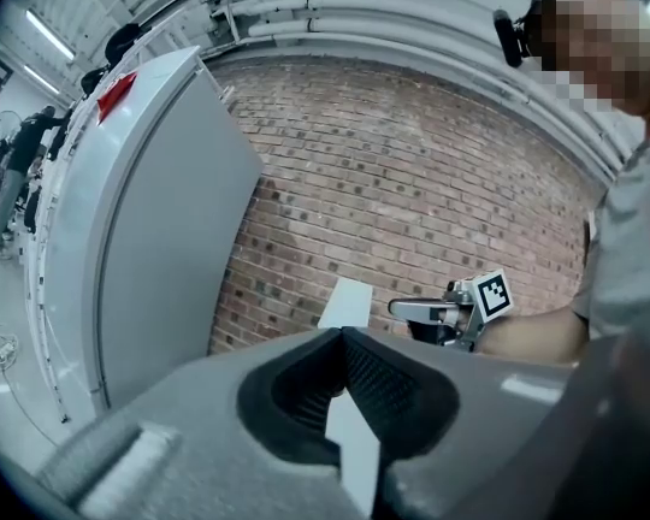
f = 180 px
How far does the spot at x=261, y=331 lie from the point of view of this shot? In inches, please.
30.9 in.
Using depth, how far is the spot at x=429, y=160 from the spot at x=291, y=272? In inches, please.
33.0 in.
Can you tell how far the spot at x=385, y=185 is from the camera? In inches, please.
29.2 in.
